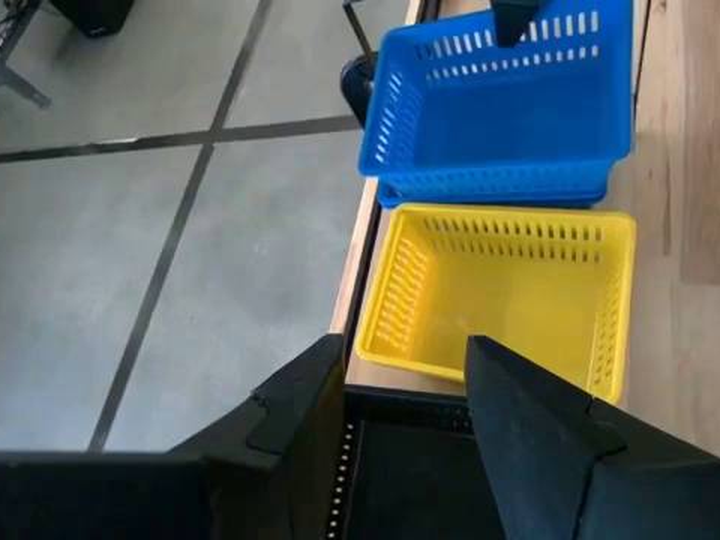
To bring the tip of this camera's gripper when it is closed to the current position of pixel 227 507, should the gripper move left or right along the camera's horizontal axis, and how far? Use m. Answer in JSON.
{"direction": "left", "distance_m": 0.023}

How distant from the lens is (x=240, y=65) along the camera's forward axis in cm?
229.0

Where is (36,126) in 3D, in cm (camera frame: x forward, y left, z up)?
(284.5, 187.8, 83.4)

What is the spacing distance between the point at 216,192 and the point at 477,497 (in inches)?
72.48

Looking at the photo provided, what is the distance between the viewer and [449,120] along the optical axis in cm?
44.8

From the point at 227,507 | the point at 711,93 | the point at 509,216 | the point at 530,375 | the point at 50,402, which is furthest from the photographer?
the point at 50,402

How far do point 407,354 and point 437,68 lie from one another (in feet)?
0.875

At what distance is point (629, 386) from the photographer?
338mm

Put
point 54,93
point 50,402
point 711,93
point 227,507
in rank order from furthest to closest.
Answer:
1. point 54,93
2. point 50,402
3. point 711,93
4. point 227,507

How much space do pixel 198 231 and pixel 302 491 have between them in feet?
6.481

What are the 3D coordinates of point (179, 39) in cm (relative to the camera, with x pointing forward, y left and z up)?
(262.1, 96.8, 123.6)

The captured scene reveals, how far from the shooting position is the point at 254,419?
2.63 inches

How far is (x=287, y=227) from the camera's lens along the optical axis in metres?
1.751

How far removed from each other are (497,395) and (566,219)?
0.251 meters

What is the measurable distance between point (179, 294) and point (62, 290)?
2.245 feet

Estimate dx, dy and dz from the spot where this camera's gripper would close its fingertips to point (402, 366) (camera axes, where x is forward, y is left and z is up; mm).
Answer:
(211, -16, -44)

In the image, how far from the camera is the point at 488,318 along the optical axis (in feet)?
1.183

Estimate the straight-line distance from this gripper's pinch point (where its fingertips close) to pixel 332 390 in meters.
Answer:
0.031

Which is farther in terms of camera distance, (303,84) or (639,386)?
(303,84)

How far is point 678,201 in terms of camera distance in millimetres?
374

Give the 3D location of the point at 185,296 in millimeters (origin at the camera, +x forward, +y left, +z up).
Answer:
(1815, 648, -97)

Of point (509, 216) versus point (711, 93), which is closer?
point (509, 216)

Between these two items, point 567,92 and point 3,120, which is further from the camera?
point 3,120

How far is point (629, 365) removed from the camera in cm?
34.3

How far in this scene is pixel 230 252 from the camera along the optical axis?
1814 millimetres

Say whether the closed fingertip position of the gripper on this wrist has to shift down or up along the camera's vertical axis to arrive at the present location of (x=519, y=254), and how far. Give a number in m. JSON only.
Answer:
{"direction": "up", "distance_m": 0.032}

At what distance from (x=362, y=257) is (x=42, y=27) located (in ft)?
13.278
